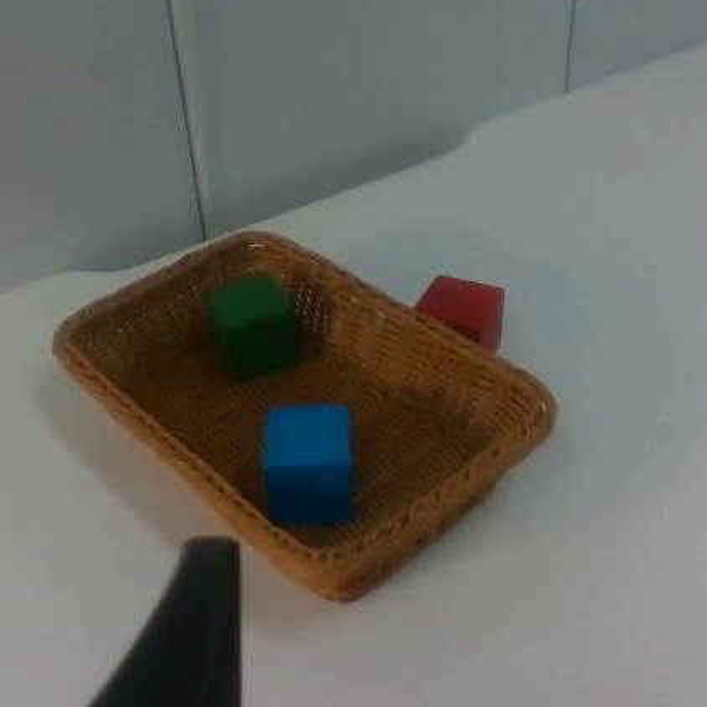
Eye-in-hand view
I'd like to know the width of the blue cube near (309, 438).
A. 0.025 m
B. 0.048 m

B

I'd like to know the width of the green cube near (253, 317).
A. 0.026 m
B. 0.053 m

B

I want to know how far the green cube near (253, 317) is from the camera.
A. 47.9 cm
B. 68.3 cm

B

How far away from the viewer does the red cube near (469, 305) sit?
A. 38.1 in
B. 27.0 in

B

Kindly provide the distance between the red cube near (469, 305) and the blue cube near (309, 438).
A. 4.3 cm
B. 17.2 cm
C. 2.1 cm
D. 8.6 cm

B

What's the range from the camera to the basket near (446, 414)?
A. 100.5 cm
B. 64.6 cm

B

